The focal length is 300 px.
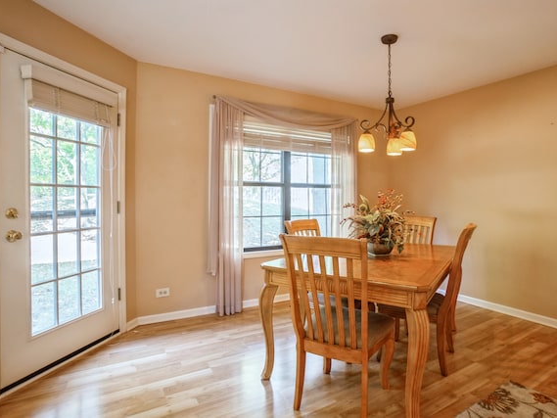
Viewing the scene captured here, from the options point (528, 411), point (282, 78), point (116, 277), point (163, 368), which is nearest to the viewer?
point (528, 411)

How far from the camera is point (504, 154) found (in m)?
3.20

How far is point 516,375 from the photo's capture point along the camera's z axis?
6.63 feet

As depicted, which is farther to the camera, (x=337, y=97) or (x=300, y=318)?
(x=337, y=97)

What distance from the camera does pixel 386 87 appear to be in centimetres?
358

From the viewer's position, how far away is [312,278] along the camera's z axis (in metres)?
1.55

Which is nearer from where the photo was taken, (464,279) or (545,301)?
(545,301)

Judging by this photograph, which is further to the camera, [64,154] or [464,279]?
[464,279]

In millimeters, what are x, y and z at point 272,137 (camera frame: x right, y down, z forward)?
(-63, -841, 3536)

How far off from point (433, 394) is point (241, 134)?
280 centimetres

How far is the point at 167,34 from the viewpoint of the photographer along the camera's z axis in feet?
8.13

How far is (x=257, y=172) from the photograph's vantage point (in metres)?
3.61

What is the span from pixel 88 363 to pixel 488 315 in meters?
3.77

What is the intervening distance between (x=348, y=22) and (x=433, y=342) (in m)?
2.71

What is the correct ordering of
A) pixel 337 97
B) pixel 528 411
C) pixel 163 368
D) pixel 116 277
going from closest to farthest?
1. pixel 528 411
2. pixel 163 368
3. pixel 116 277
4. pixel 337 97

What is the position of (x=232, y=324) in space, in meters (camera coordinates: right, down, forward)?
(-0.45, 1.14, 2.99)

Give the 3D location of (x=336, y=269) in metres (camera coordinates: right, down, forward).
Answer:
(0.30, 0.31, 1.51)

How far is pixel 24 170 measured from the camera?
2020 mm

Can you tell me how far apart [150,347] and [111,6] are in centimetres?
259

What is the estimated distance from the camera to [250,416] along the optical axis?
5.53 feet

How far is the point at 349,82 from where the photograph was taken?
343 centimetres

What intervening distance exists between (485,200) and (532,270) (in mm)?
867

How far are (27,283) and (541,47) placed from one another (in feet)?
14.4
